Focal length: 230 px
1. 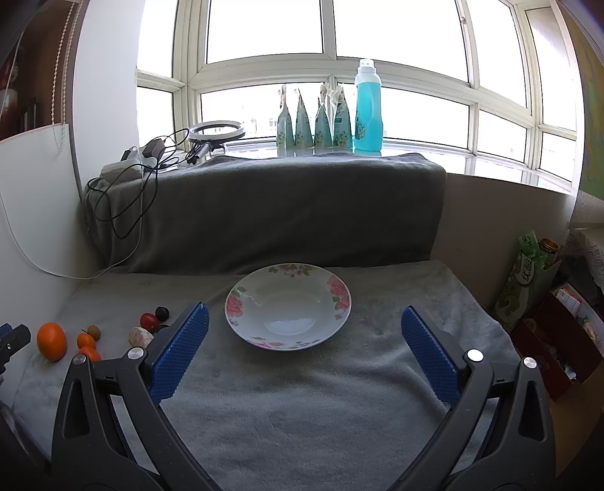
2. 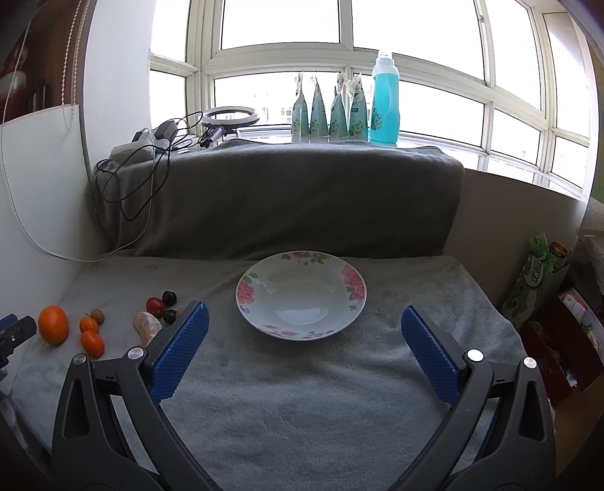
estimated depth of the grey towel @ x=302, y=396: 203 millimeters
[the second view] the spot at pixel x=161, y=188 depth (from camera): 387 millimeters
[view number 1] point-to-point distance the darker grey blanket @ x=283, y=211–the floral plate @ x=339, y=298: 181 millimeters
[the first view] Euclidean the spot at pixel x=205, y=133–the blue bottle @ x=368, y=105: 678 millimeters
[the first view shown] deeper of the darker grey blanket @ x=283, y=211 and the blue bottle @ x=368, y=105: the blue bottle
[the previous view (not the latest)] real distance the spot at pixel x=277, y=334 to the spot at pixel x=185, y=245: 270 millimeters
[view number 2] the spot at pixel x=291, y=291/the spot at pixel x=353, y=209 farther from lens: the spot at pixel x=353, y=209
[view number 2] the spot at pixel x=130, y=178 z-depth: 375 millimeters
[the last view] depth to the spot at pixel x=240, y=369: 232 millimeters
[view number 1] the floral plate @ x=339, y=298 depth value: 330 millimeters
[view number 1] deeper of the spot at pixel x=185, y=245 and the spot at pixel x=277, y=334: the spot at pixel x=185, y=245
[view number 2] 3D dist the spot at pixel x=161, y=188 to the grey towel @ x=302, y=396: 423 millimeters
